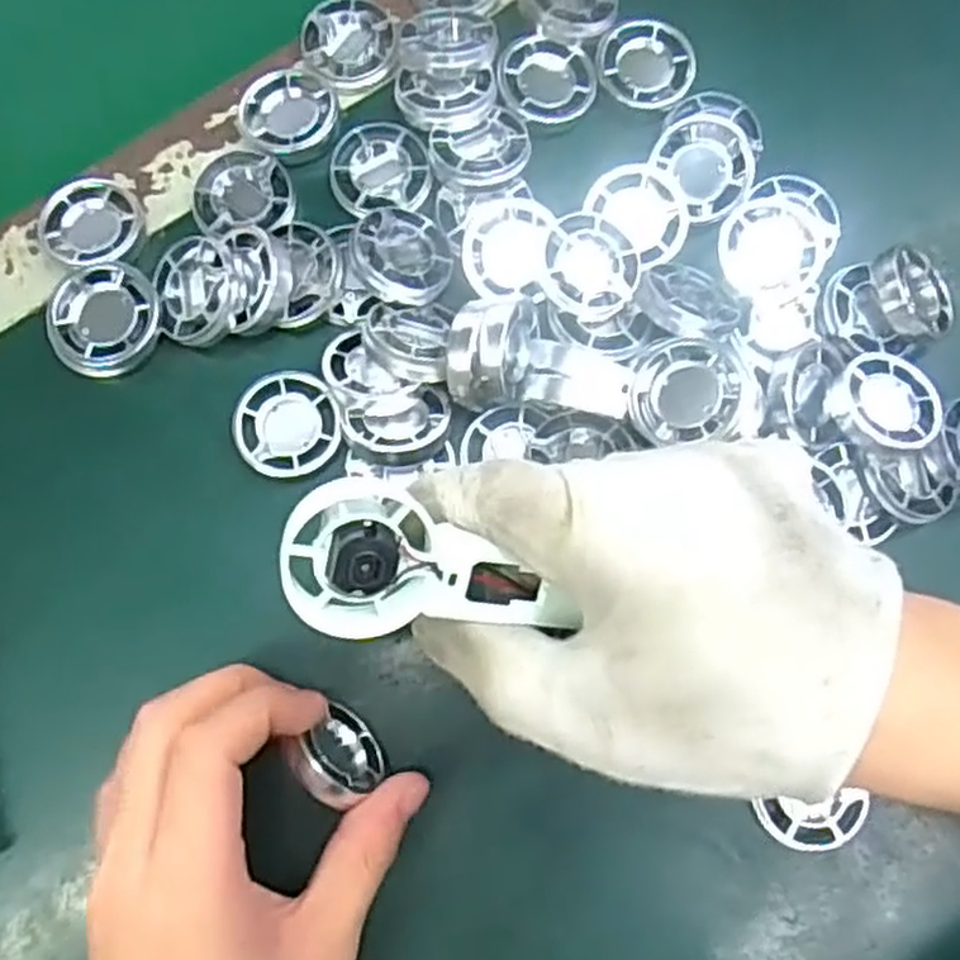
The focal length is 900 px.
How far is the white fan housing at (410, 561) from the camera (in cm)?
22.7
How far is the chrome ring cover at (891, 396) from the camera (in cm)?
32.2
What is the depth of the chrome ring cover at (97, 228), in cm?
35.0
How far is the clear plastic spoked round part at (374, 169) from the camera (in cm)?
35.1
